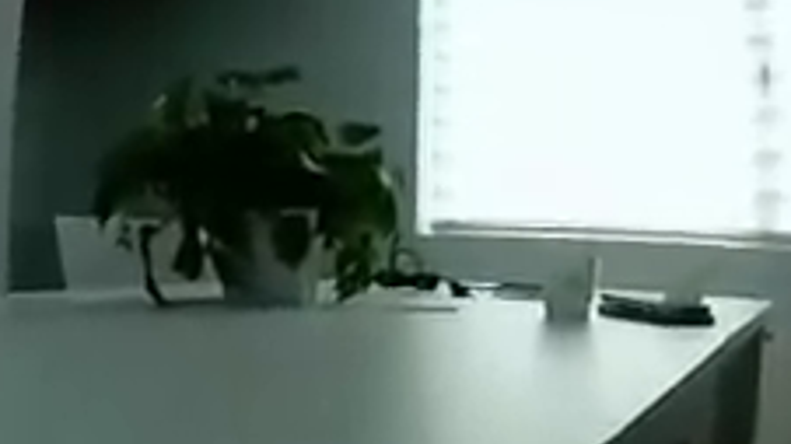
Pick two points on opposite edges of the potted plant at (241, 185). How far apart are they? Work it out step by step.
Actual size ~ 40.6 cm
Endpoints: (99, 185), (393, 185)
Size in pixels = 393 - 99 = 294 px
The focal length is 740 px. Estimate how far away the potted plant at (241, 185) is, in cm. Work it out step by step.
Distance = focal length * actual size / size in pixels = 740 * 40.6 / 294 = 102.2 cm
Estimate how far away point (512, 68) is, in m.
2.543
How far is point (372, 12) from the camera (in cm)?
283.5
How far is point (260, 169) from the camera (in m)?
0.934
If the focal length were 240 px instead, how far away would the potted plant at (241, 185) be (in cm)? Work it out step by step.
Distance = focal length * actual size / size in pixels = 240 * 40.6 / 294 = 33.1 cm
